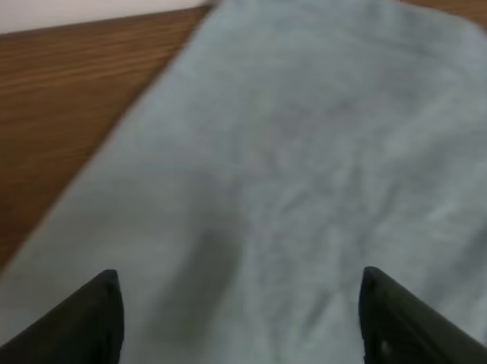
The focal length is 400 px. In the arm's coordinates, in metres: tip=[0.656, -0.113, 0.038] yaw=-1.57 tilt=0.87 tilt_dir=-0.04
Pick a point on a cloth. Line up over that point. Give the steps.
Cloth: pixel (345, 141)
Spot straight below the gripper: (235, 299)
Gap right in the image ≈ 0.042 m
Gap up in the image ≈ 0.058 m
Image right, in the arm's axes = (cos(yaw), sin(yaw)) = (cos(-1.57), sin(-1.57)) = (0.001, -1.000)
Image up, in the arm's axes = (-sin(yaw), cos(yaw)) = (1.000, 0.001)
Move = gap right × image right + gap up × image up = 0.042 × (0.001, -1.000) + 0.058 × (1.000, 0.001) = (0.058, -0.042) m
Goal = tip + move = (0.656, -0.113) + (0.058, -0.042) = (0.714, -0.155) m
Length of the move = √(0.058² + (-0.042)²) = 0.072 m
Lined up before the move (within 0.02 m)? 0.072 ≥ 0.02, so no
